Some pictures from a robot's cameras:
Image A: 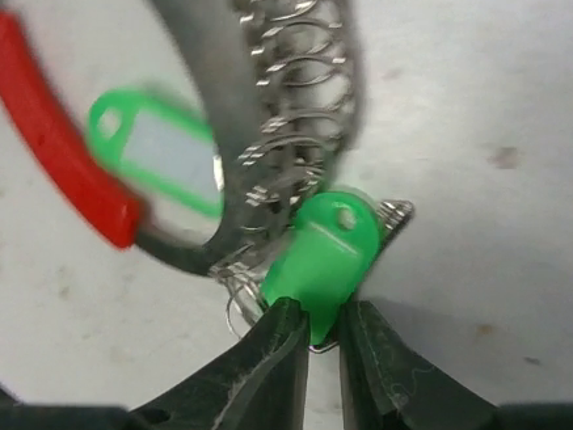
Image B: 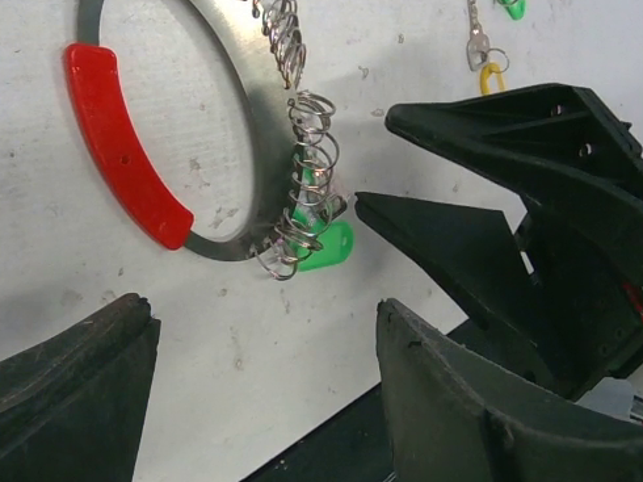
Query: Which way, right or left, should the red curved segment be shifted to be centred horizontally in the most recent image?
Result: right
